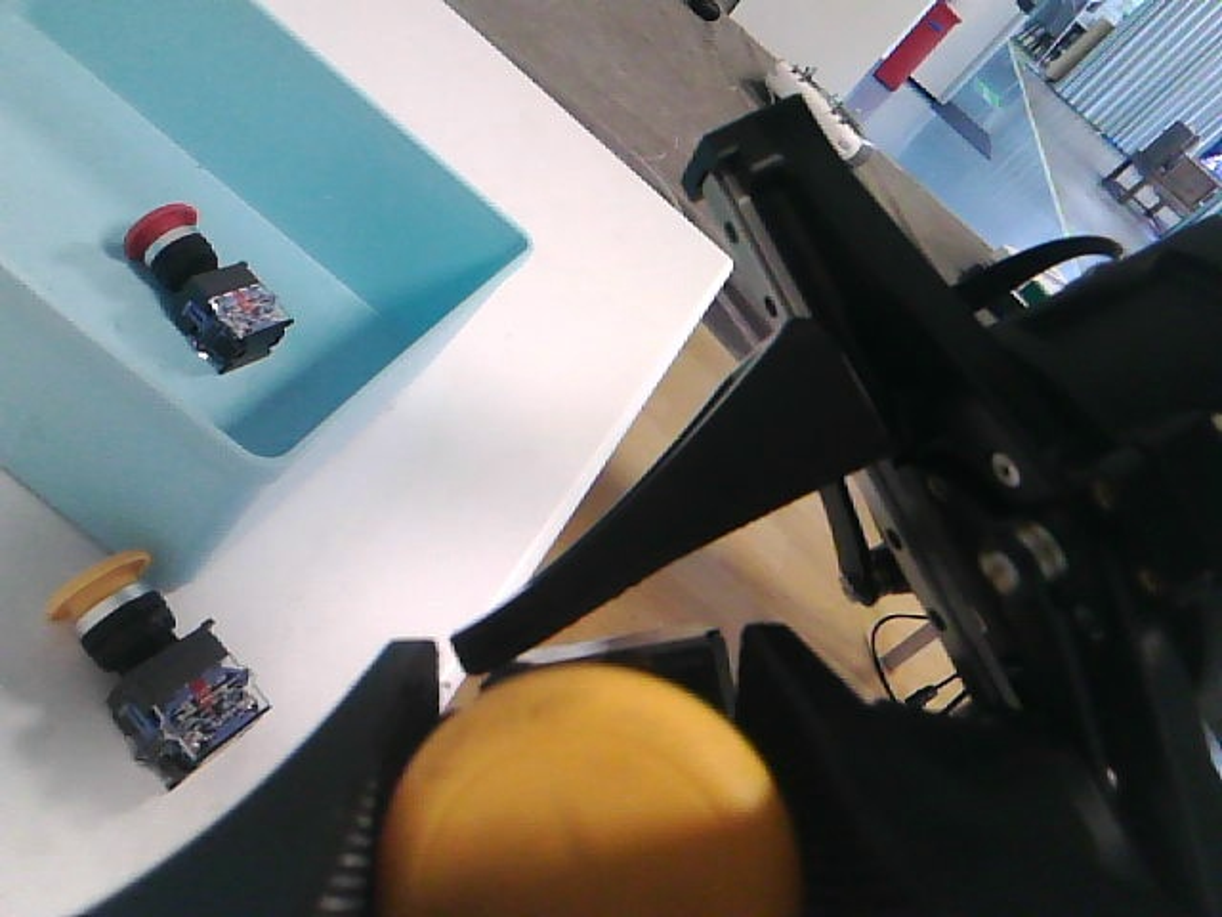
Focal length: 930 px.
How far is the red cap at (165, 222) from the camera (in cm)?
42.9
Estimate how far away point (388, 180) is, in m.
0.513
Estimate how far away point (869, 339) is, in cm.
16.1
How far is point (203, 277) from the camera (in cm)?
44.5
